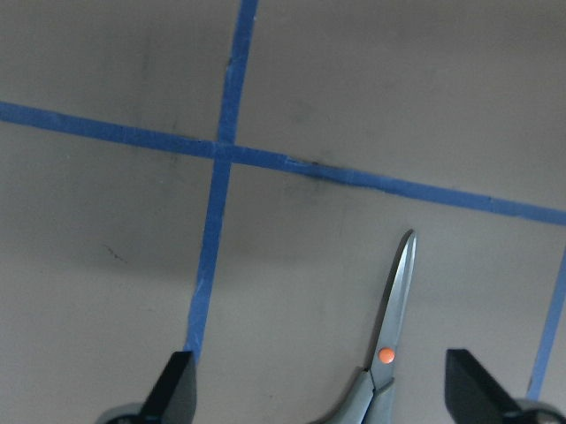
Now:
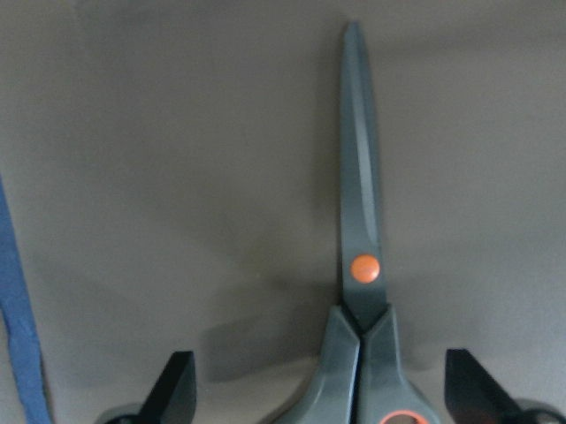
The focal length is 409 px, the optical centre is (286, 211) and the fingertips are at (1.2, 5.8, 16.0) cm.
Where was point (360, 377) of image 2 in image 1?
[367, 415]
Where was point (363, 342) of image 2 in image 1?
[374, 396]
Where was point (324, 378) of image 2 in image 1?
[348, 409]
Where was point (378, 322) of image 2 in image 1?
[386, 388]
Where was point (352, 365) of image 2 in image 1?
[365, 406]
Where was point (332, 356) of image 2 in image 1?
[355, 398]
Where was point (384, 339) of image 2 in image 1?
[386, 398]
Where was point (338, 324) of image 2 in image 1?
[364, 382]
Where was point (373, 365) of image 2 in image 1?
[376, 410]
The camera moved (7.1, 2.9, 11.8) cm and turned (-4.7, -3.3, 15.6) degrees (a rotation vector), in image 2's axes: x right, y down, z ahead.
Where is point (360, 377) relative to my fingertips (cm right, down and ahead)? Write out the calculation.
Same point in image 1: (367, 415)
Lens distortion: small
Without the rotation = (367, 415) rotated by (4.7, 3.3, -15.6) degrees = (435, 347)
Parallax in x = 435 - 360 = 75 px
Pixels from centre = 435 - 286 = 149 px
Depth = (focal length × move right - pixels from centre × move ahead) / parallax = (409 × 7.1 - 149 × 11.8) / 75 = (2903.9 - 1758.2) / 75 = 1145.7 / 75 = 15.3 cm
Right of the camera = (x - centre x) × depth / focal length = (360 - 286) × 15.3 / 409 = 2.8 cm
Down from the camera = (y - centre y) × depth / focal length = (377 - 211) × 15.3 / 409 = 6.2 cm
From the fingertips = (right, down, depth) - fingertips = (2.8, 6.2, 15.3) - (1.2, 5.8, 16.0) = (1.6, 0.4, -0.7) cm
Would the fingertips close on that exact spot? yes
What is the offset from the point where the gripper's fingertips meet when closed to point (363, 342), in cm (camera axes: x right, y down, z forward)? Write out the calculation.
Same point in image 1: (374, 396)
Lens distortion: small
Without the rotation = (374, 396) rotated by (4.7, 3.3, -15.6) degrees = (437, 327)
Parallax in x = 437 - 363 = 74 px
Pixels from centre = 437 - 286 = 151 px
Depth = (focal length × move right - pixels from centre × move ahead) / parallax = (409 × 7.1 - 151 × 11.8) / 74 = (2903.9 - 1781.8) / 74 = 1122.1 / 74 = 15.2 cm
Right of the camera = (x - centre x) × depth / focal length = (363 - 286) × 15.2 / 409 = 2.9 cm
Down from the camera = (y - centre y) × depth / focal length = (342 - 211) × 15.2 / 409 = 4.9 cm
From the fingertips = (right, down, depth) - fingertips = (2.9, 4.9, 15.2) - (1.2, 5.8, 16.0) = (1.7, -0.9, -0.8) cm
Would the fingertips close on that exact spot? maybe
